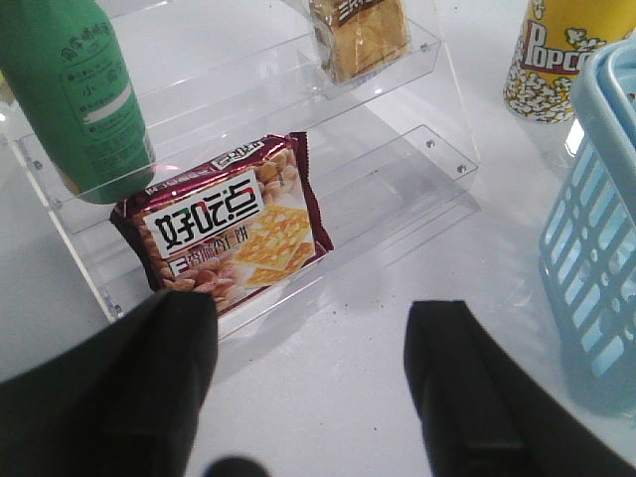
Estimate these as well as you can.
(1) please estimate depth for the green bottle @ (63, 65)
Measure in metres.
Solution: 0.264 metres
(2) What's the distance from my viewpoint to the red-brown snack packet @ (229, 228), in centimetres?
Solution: 34.6 centimetres
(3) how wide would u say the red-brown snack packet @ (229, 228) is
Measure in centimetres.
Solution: 13.6 centimetres
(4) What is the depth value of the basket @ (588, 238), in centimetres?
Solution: 34.4 centimetres
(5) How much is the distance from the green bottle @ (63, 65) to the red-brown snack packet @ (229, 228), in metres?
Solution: 0.142 metres
